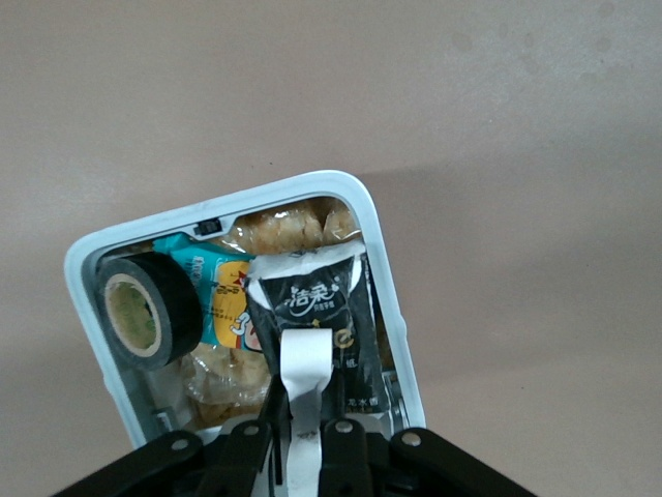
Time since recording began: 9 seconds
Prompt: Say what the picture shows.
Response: A gripper is reaching toward a white-rimmed bin filled with small packets and a roll of black tape on a beige surface.

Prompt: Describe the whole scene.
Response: A white-rimmed bin sits on a plain beige surface, holding a roll of black tape, a blue and yellow packet, a black and white packet and some clear-wrapped light brown items. Black gripper parts with a white strip between them reach in from the bottom edge of the photo.

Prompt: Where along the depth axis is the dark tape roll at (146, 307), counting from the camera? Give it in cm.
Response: approx. 18.7 cm

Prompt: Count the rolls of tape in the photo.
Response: One roll

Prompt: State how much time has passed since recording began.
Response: 9 seconds

